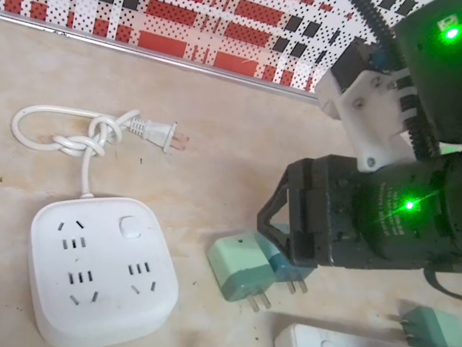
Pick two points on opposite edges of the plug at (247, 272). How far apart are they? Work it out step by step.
True size ≈ 4.5 cm
Endpoints: (218, 284), (269, 263)
Size in pixels = sqrt((269 - 218)^2 + (284 - 263)^2) = 55 px
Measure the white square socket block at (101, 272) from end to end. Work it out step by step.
True size ≈ 10.0 cm
Endpoints: (90, 198), (113, 344)
Size in pixels = sqrt((113 - 90)^2 + (344 - 198)^2) = 148 px
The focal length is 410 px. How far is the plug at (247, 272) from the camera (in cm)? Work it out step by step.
Depth = focal length * true size / size in pixels = 410 * 4.5 / 55 = 33.5 cm
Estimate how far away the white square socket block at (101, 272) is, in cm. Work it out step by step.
Depth = focal length * true size / size in pixels = 410 * 10.0 / 148 = 27.7 cm
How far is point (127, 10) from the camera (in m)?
0.539
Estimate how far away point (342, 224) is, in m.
0.254
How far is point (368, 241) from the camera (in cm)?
25.5
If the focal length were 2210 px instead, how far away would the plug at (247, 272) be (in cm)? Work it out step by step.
Depth = focal length * true size / size in pixels = 2210 * 4.5 / 55 = 180.8 cm
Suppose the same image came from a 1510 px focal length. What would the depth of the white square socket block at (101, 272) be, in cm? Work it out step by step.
Depth = focal length * true size / size in pixels = 1510 * 10.0 / 148 = 102.0 cm
